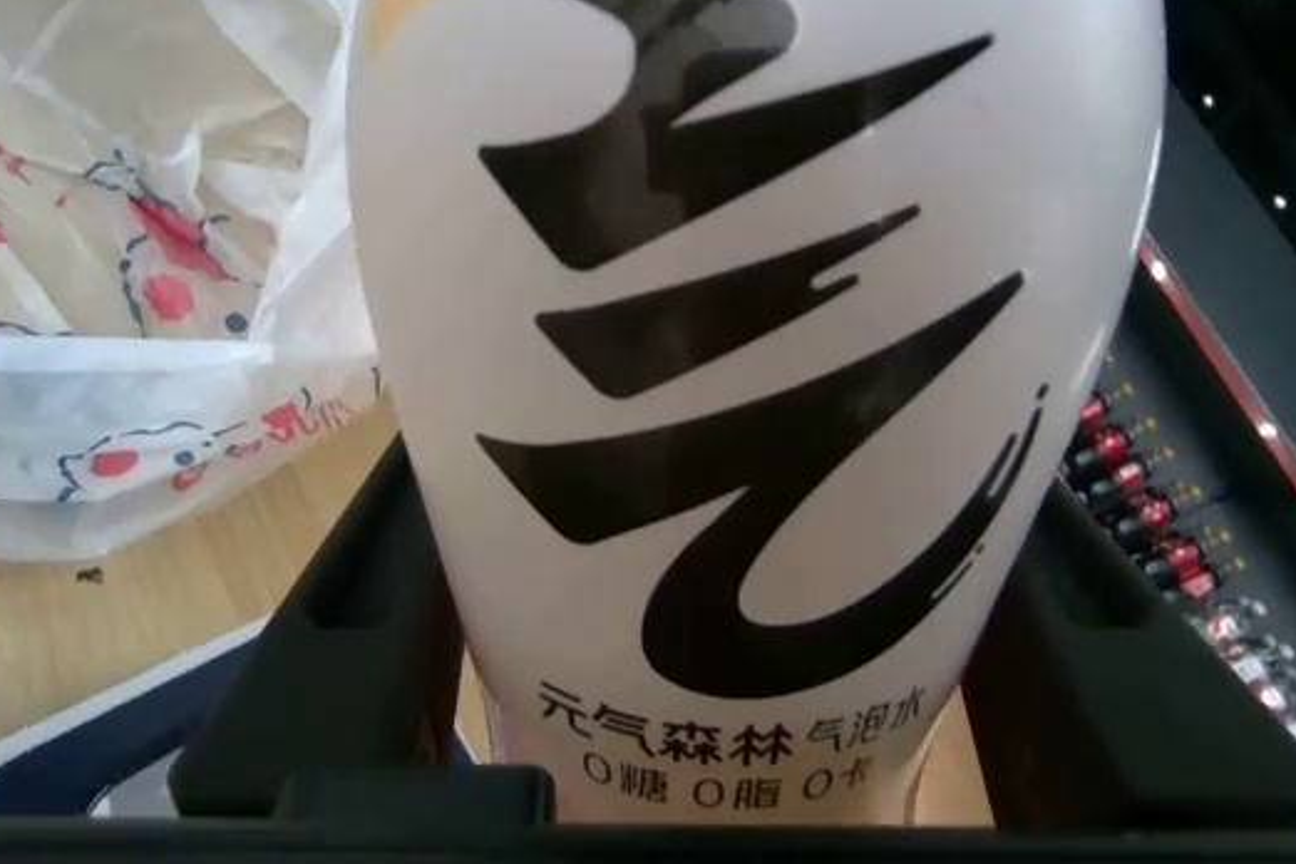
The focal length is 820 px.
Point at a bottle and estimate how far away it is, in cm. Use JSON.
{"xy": [723, 259], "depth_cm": 5.6}
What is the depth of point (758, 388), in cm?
6.0
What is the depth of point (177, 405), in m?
0.218
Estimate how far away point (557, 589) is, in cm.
7.3
